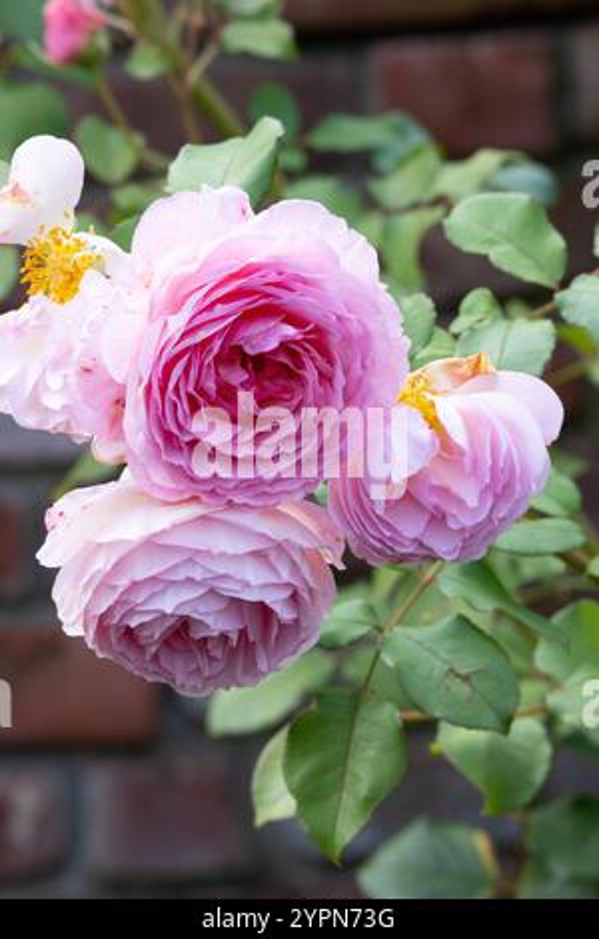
**what is distance of the green leaf at 342,764 to the camera**
About 34.9 inches.

**Range to the flower center at 56,264?**
About 30.9 inches.

**Please report the distance between the lens and the pink rose at 252,340.**
About 29.6 inches.

